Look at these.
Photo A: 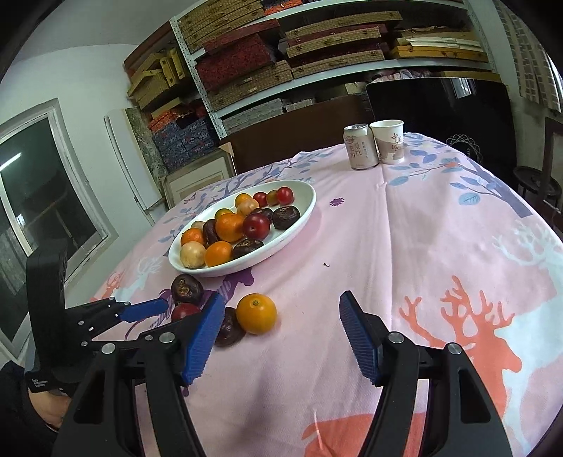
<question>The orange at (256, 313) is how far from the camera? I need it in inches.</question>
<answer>6.8 inches</answer>
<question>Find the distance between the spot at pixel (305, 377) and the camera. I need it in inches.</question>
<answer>5.5 inches</answer>
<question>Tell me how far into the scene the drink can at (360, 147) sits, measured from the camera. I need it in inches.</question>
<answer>15.3 inches</answer>
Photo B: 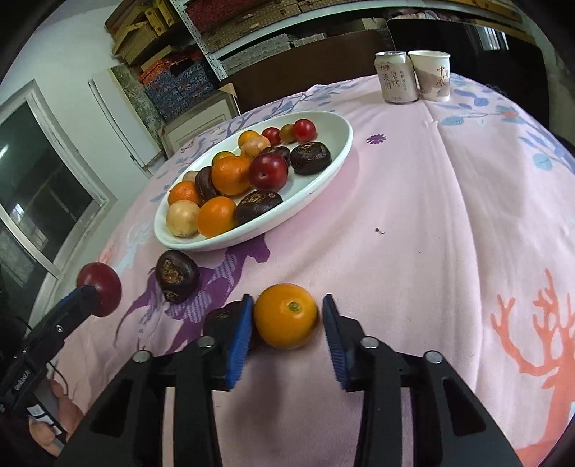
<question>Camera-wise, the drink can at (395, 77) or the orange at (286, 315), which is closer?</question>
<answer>The orange</answer>
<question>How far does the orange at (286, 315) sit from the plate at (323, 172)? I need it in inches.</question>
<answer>4.1 inches</answer>
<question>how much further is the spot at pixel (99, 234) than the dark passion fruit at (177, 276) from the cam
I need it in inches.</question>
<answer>30.1 inches</answer>
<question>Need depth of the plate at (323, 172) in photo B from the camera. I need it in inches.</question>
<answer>6.1 inches</answer>
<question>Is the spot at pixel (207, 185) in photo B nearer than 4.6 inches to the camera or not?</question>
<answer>Nope</answer>
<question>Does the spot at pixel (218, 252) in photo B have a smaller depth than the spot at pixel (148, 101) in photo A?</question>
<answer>Yep</answer>
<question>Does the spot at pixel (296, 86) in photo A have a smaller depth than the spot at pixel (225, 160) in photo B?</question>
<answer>Nope</answer>
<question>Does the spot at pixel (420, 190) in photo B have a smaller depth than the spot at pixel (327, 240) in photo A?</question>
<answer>Yep</answer>
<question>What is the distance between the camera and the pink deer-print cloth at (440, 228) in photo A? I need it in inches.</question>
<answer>7.7 inches</answer>
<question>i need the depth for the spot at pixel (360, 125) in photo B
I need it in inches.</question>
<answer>10.4 inches</answer>
